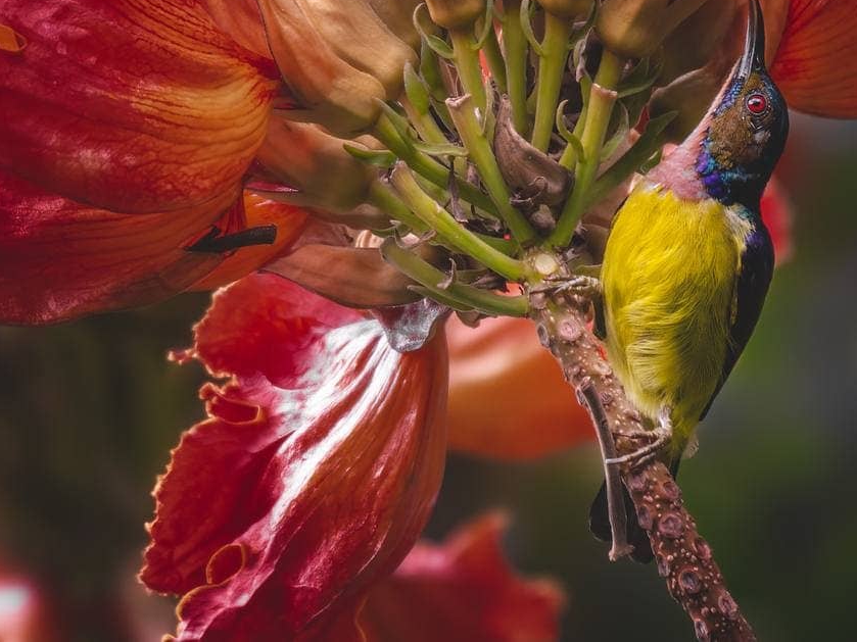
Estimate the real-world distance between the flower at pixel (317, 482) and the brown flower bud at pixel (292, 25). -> About 9.6cm.
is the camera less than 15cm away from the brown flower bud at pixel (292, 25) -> no
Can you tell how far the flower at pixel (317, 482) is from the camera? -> It's roughly 37.6cm from the lens.
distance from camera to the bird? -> I'd say 37.4cm.
